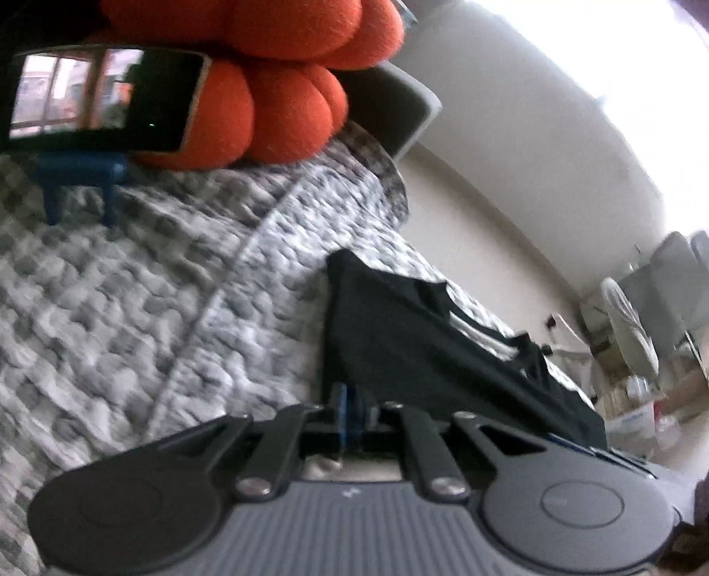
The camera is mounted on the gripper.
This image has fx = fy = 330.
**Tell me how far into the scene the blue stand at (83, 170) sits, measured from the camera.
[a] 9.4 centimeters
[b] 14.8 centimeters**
[b]

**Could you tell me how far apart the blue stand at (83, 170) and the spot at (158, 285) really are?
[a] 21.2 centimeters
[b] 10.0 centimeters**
[b]

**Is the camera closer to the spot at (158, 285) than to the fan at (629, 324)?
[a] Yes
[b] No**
[a]

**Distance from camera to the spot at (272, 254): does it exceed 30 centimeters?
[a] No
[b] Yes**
[a]

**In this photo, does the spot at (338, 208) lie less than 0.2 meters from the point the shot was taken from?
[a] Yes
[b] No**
[b]

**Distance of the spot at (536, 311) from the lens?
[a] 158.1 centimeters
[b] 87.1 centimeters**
[a]

